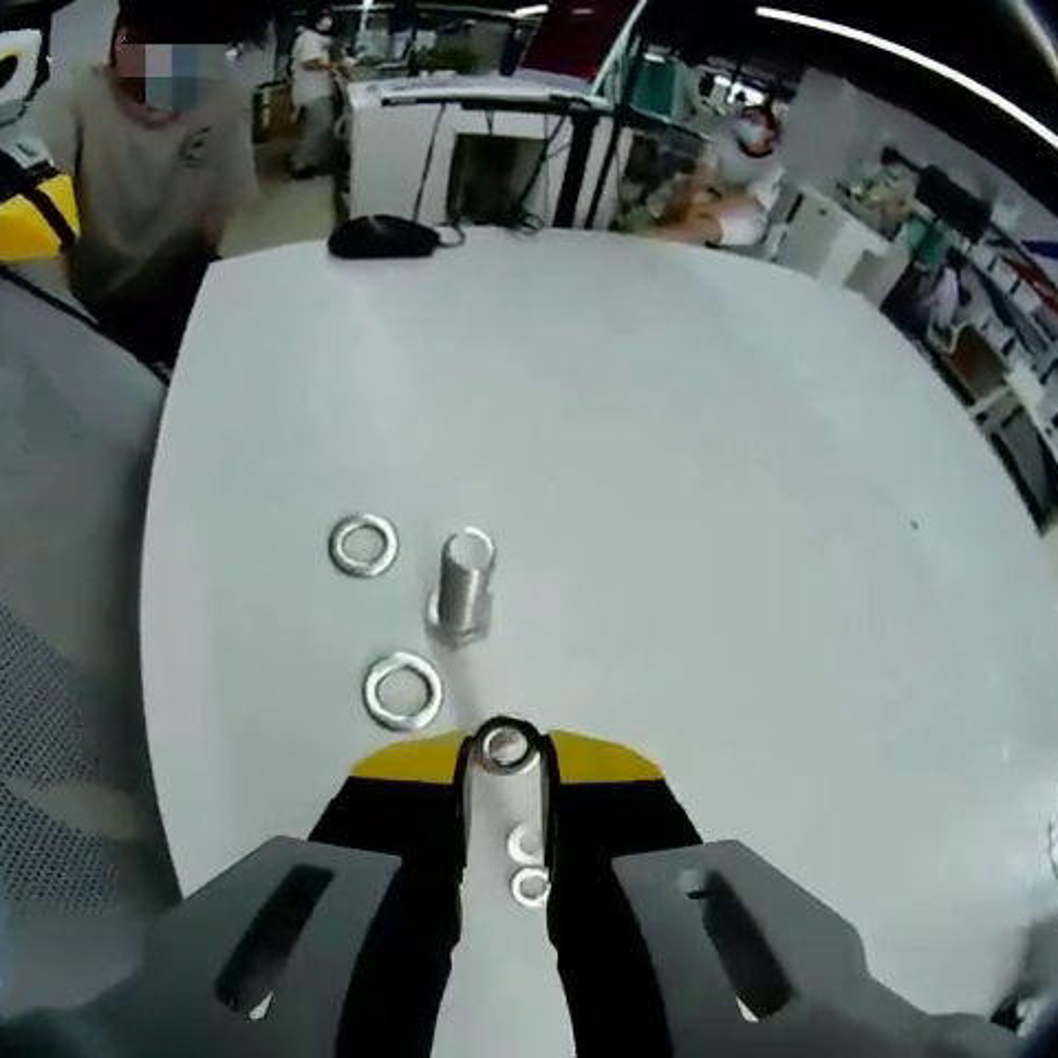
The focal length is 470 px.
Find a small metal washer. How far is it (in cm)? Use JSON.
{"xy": [397, 662], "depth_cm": 20.1}
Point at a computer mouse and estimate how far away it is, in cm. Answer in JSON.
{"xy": [362, 236], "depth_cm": 38.3}
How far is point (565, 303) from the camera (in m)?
0.384
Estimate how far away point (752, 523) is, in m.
0.274
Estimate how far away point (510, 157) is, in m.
1.685
